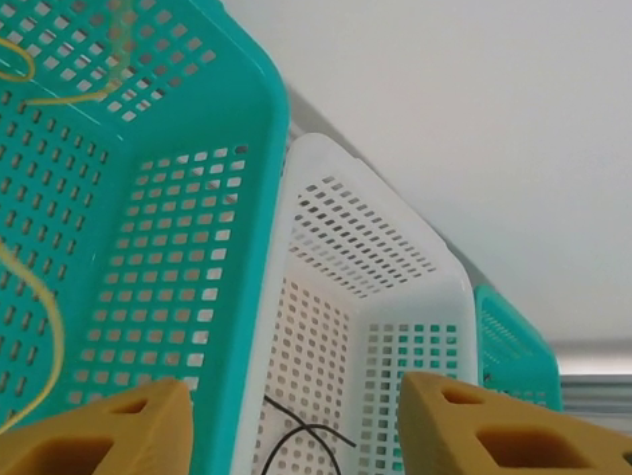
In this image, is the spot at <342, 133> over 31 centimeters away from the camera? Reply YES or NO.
YES
